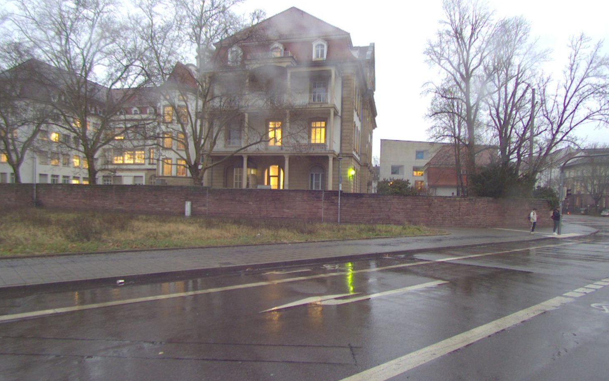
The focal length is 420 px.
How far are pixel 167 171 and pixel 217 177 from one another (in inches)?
1027

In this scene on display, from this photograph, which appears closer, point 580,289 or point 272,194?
point 580,289

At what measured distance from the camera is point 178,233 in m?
14.1

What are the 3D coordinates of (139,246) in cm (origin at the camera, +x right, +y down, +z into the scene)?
(-464, 151, 1141)

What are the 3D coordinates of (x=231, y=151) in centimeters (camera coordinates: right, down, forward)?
(-757, -390, 4271)

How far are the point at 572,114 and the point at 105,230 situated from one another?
123ft

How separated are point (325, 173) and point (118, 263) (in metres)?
35.5

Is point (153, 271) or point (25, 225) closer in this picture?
point (153, 271)

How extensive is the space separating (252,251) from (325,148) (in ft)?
96.5

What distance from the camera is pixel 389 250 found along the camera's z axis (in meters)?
14.2

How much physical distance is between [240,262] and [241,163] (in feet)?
110

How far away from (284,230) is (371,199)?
47.3 feet

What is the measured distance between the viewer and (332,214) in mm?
30803

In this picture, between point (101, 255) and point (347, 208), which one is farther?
point (347, 208)

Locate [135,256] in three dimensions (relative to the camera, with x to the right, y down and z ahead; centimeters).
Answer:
(-424, 157, 1012)

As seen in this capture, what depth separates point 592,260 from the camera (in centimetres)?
1357

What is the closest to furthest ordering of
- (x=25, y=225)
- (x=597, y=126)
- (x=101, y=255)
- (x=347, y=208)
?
(x=101, y=255) → (x=25, y=225) → (x=347, y=208) → (x=597, y=126)

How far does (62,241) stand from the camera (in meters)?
11.1

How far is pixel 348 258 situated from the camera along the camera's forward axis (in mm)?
12572

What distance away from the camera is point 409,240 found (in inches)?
690

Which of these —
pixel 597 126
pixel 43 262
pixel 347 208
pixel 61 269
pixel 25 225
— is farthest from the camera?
pixel 597 126

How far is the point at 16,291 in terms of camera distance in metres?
6.81

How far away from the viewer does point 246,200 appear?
31.8 metres
